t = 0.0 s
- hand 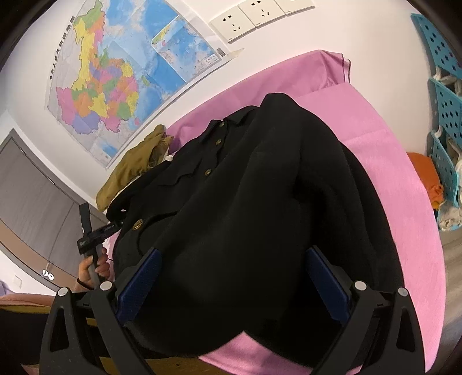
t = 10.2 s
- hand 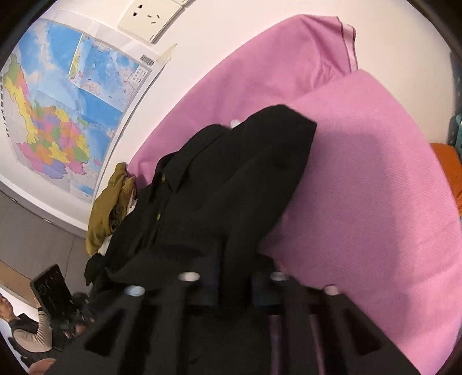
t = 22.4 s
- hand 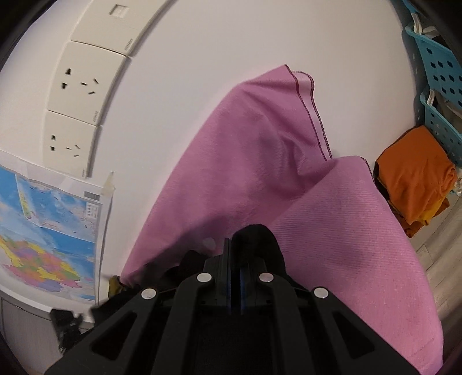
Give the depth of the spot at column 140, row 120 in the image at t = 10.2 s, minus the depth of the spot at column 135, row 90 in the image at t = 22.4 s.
222 millimeters
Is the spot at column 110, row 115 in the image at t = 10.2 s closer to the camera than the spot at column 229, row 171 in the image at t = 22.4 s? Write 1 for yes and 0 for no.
0
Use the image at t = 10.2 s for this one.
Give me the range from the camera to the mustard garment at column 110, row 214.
around 381 millimeters
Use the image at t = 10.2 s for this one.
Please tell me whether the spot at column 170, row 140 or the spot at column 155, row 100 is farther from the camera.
the spot at column 170, row 140
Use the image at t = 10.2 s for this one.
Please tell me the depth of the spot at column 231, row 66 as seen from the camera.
around 251 millimeters
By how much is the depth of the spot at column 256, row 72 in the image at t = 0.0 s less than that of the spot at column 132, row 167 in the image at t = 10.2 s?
92 millimeters
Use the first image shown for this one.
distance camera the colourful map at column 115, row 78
around 430 millimeters
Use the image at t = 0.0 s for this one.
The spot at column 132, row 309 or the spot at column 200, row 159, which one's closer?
the spot at column 132, row 309
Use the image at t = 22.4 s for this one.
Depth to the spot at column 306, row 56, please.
around 158 millimeters
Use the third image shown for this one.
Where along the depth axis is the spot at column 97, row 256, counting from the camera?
around 357 millimeters
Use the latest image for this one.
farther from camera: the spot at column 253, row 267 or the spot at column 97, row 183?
the spot at column 97, row 183
